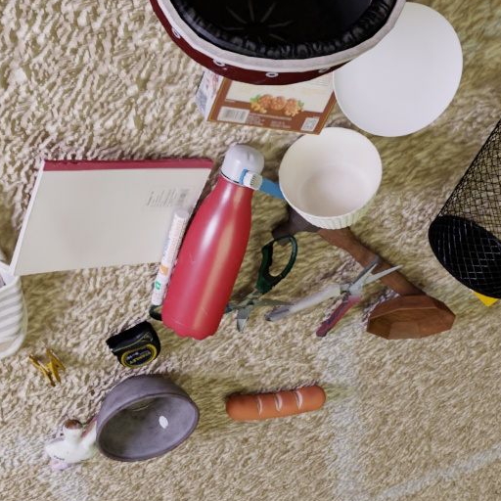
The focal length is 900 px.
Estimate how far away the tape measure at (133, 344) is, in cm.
115.7
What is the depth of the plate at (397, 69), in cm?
91.2
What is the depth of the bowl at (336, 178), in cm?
102.3
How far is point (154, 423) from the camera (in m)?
1.20
